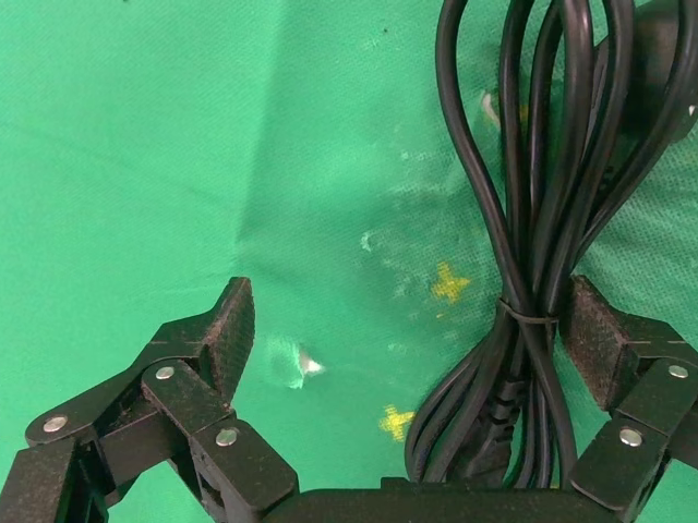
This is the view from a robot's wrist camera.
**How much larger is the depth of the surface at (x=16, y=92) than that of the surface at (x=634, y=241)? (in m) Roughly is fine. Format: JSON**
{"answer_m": 0.04}

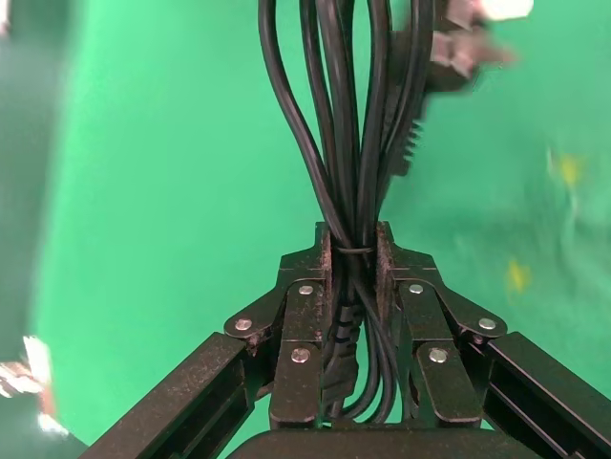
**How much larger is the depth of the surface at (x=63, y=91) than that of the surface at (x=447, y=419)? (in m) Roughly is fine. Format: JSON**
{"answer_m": 0.22}

